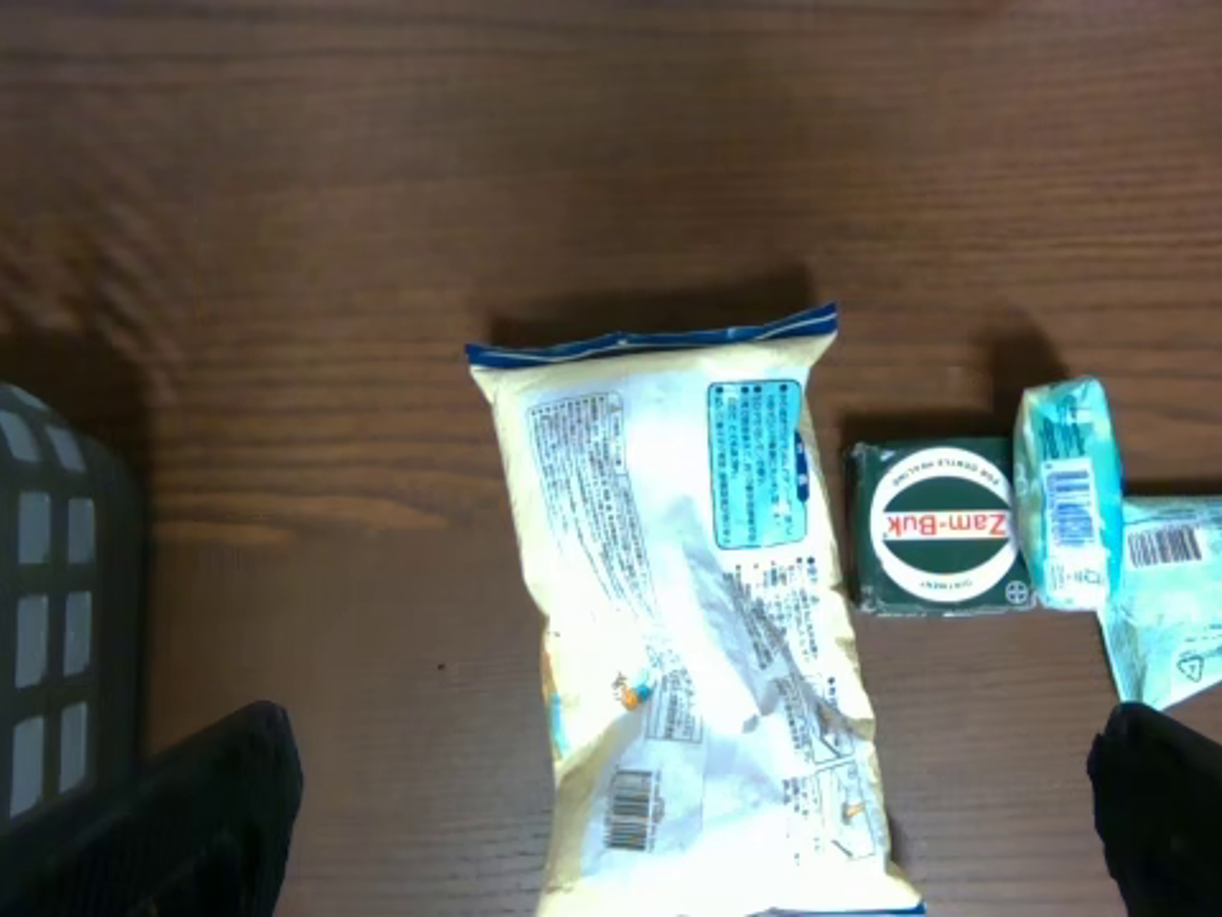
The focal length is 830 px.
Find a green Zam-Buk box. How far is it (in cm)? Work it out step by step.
Position in the image: (933, 543)
Edges: (936, 442), (946, 615)
Size in pixels = sqrt((946 - 936)^2 + (615 - 442)^2) = 173 px
Physical size: about 6.2 cm
Distance = focal length * physical size / size in pixels = 830 * 6.2 / 173 = 29.7 cm
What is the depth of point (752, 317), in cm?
33.2
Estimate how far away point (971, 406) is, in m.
0.328
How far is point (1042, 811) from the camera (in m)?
0.312
